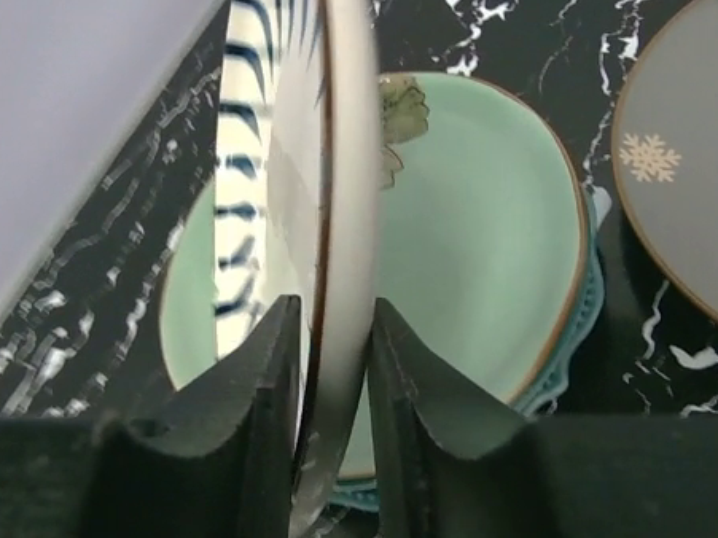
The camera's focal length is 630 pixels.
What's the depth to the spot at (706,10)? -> 27.2 cm.
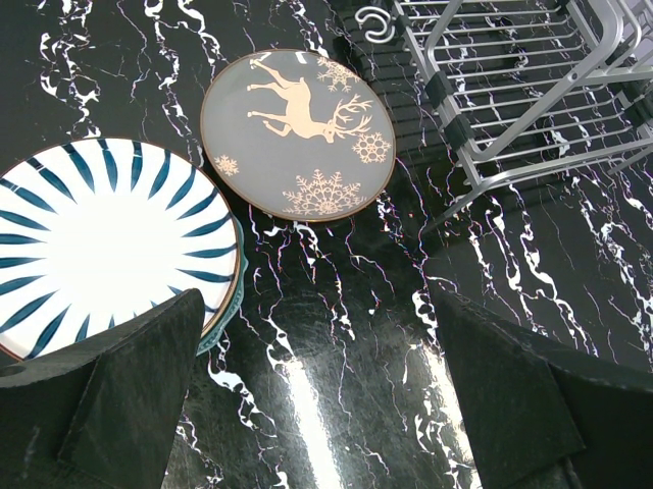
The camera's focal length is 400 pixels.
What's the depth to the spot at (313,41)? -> 50.9 cm.
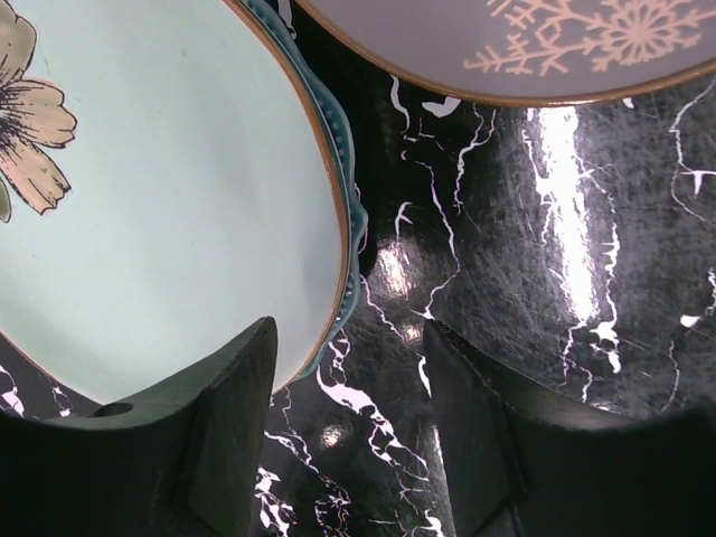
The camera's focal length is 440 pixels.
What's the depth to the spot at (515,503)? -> 6.9 cm.
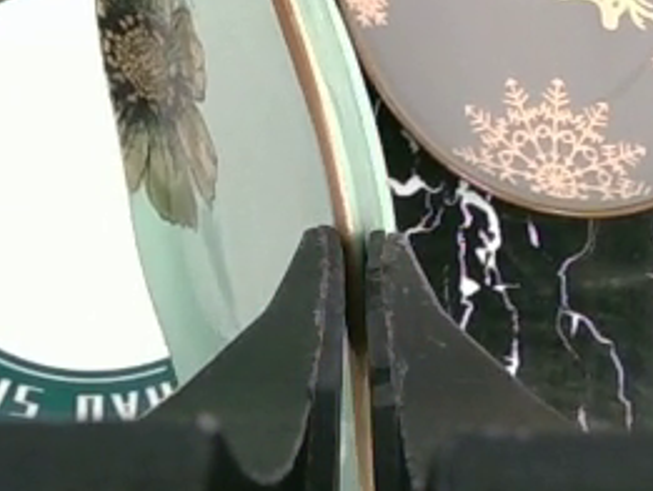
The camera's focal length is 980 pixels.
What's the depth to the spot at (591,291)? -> 43.3 cm.
